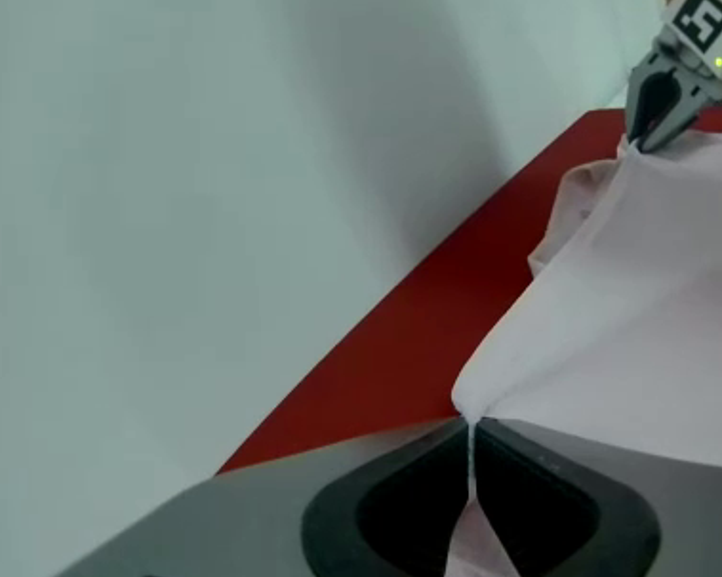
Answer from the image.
Give me the depth of the spot at pixel [564, 25]. I need it in centimetres.
35.6 centimeters from the camera.
I'd like the distance from the camera to the spot at pixel [235, 364]. I need it in centimetres.
It's about 22.7 centimeters away.
For this photo, is the spot at pixel [279, 286] or the spot at pixel [381, 429] closer to the camera?
Closer: the spot at pixel [381, 429]
